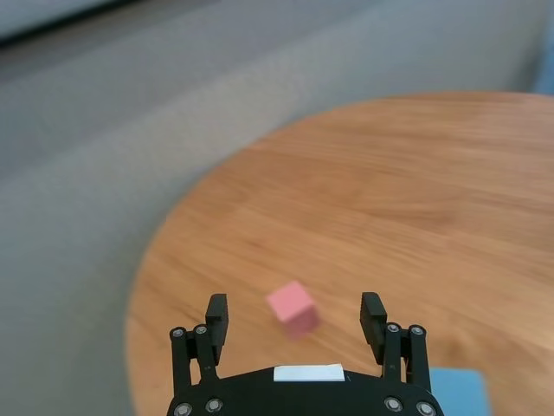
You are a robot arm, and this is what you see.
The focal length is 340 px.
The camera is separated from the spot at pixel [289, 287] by 284 millimetres.
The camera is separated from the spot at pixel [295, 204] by 416 millimetres.
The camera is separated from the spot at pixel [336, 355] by 260 millimetres.
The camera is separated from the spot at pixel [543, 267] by 269 millimetres.
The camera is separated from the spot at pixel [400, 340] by 138 millimetres.
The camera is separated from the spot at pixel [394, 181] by 400 millimetres.
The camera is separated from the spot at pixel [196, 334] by 142 millimetres.
